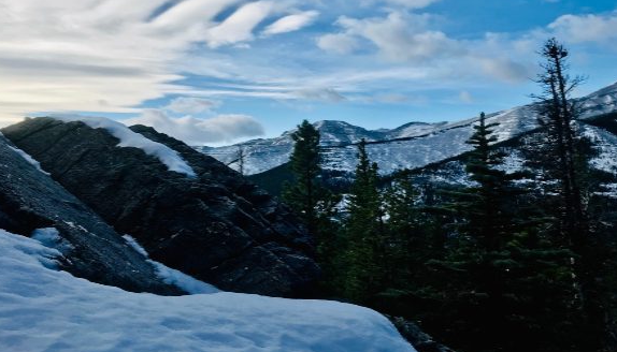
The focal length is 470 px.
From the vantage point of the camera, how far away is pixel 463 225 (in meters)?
14.8

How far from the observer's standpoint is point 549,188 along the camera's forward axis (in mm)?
22648

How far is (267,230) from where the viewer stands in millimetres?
21875

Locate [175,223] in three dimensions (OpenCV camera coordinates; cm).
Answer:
(-571, 206, 1982)

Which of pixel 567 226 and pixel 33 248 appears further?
pixel 567 226

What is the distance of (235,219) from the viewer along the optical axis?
20898 mm

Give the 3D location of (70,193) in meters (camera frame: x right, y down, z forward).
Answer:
(-10.66, 0.79, 20.45)

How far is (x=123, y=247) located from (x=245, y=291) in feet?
16.4

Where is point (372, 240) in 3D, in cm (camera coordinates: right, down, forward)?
(421, 432, 3121)

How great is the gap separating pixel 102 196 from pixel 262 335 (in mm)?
15907

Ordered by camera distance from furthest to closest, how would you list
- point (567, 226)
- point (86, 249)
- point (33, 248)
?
point (567, 226) > point (86, 249) > point (33, 248)

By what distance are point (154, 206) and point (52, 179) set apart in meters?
5.18

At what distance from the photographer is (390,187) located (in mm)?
36263

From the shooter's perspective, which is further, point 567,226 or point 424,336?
point 567,226

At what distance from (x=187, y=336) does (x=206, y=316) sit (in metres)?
0.99

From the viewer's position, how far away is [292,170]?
38067 millimetres

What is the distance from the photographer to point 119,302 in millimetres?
7942

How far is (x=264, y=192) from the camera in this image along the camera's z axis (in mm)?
26253

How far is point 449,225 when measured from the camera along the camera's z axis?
15.5 meters

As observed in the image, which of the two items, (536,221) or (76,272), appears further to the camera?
(536,221)

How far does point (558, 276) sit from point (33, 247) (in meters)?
18.2

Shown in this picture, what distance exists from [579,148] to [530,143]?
216 cm

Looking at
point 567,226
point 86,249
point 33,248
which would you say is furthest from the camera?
point 567,226
